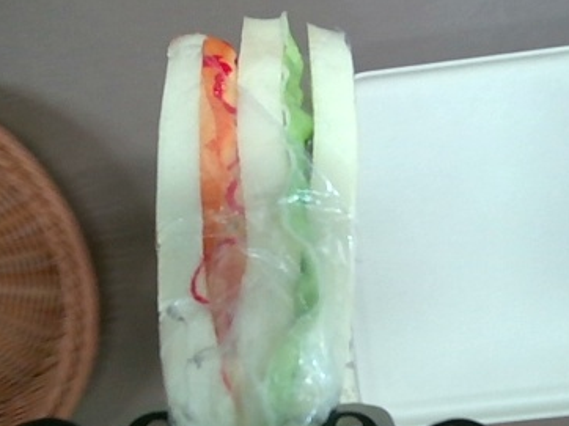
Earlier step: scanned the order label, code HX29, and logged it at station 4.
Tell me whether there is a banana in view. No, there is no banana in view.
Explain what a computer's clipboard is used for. It temporarily holds copied or cut data so that it can be pasted elsewhere.
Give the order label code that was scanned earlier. HX29
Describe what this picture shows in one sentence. A plastic-wrapped sandwich with orange and green fillings is seen close up above a grey surface, with part of a brown woven basket on the left and a white tray on the right.
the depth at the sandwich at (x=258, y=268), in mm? 129 mm
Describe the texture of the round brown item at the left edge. It has a woven, wicker-like texture.
